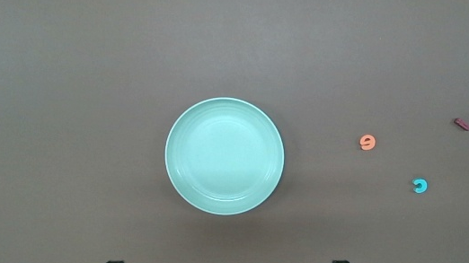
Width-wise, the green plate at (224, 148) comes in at 195 mm.
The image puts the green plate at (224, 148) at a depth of 593 mm.
